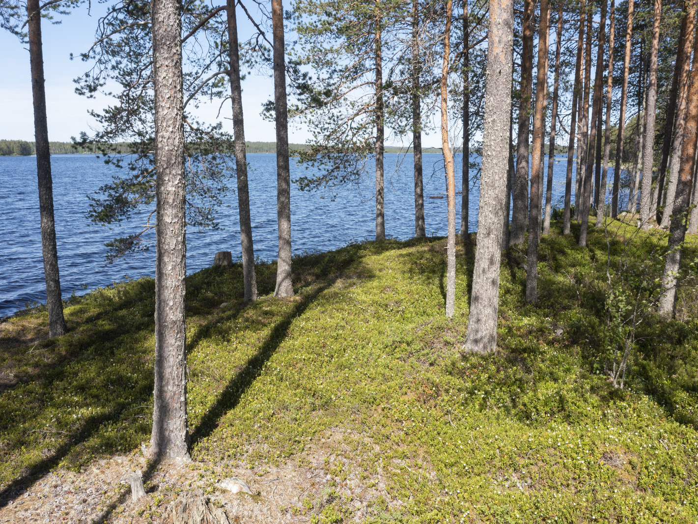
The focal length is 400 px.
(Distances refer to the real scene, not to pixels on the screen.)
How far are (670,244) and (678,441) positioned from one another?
5.14m

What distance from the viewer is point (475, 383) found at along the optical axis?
8281 millimetres

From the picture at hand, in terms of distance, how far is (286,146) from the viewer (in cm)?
1286

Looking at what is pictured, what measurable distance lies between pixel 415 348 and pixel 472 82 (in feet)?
31.2

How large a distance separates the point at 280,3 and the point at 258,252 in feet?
58.2

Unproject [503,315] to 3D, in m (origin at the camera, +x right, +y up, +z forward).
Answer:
(4.27, -1.49, 11.12)

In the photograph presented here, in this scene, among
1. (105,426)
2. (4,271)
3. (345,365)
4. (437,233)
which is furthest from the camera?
(437,233)

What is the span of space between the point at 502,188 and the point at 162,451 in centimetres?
868

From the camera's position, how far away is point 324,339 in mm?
10477

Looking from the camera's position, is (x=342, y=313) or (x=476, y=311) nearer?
(x=476, y=311)

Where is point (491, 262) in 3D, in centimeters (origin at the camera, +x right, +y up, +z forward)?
(329, -1, 931)

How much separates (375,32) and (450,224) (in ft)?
23.7

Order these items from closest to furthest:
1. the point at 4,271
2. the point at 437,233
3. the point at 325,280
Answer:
1. the point at 325,280
2. the point at 4,271
3. the point at 437,233

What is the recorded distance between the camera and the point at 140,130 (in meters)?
13.2

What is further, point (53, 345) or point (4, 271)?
point (4, 271)

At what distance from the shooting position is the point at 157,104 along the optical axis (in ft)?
19.9

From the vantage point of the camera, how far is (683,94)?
16408 millimetres

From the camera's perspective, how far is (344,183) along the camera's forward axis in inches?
744

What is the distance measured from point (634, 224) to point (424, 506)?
21619mm

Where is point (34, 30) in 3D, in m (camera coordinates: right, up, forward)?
(-8.44, 6.20, 10.40)

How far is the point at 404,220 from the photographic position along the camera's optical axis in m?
39.9

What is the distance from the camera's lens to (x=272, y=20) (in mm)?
12088

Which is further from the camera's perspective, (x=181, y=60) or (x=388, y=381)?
(x=388, y=381)
